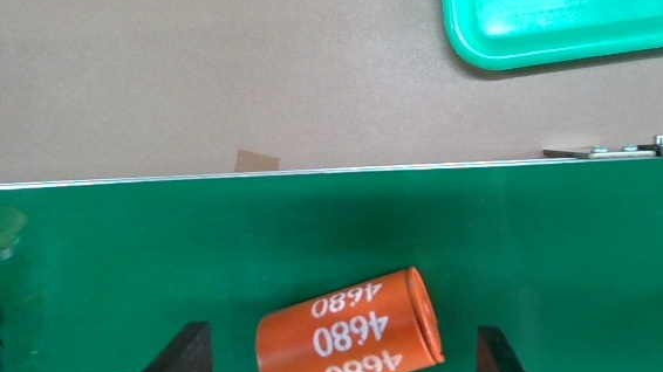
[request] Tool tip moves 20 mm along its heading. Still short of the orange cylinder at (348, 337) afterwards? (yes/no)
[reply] yes
